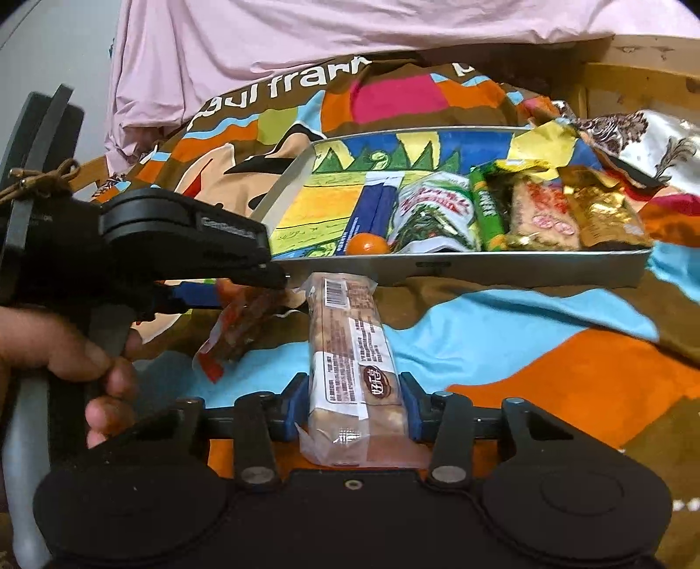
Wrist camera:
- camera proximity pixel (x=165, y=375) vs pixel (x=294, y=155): Pixel (x=165, y=375)
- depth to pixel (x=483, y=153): 353 mm
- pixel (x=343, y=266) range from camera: 236 mm
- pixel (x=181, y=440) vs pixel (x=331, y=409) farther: Pixel (x=331, y=409)
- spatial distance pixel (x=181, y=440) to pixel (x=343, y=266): 184 mm
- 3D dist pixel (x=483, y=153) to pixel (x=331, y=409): 373 mm
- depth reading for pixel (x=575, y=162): 279 mm
